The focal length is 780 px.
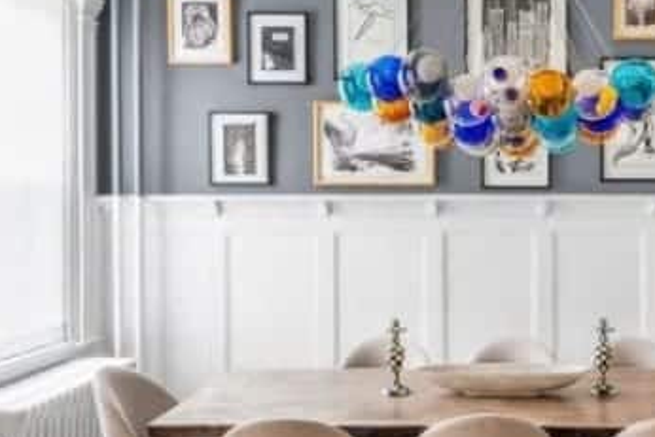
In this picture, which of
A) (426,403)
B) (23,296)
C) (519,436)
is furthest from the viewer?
(23,296)

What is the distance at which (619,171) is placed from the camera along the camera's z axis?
14.7 ft

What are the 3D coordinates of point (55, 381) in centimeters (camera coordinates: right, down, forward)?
(-128, 78, 385)

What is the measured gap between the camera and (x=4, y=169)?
13.0 feet

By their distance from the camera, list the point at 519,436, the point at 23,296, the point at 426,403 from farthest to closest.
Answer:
the point at 23,296 → the point at 426,403 → the point at 519,436

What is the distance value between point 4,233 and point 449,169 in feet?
7.86

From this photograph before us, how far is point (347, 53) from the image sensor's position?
15.2 ft

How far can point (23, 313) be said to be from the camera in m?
4.09

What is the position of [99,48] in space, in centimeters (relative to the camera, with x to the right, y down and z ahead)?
(-132, -100, 477)

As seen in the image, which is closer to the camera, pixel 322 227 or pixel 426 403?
pixel 426 403

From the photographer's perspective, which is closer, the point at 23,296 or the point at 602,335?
the point at 602,335

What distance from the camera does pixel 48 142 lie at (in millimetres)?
4353

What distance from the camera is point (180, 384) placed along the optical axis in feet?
15.6

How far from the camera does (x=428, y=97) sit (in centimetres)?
281

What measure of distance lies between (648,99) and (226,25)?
269 centimetres

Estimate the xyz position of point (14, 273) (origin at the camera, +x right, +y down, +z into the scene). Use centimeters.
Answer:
(-153, 28, 403)

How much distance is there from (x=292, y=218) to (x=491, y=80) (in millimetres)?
2197

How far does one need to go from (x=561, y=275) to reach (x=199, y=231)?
2.17 meters

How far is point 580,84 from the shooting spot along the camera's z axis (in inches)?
109

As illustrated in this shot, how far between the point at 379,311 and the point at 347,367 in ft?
3.16

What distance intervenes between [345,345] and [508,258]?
110cm

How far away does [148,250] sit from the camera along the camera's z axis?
15.6ft

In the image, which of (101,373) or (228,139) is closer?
(101,373)
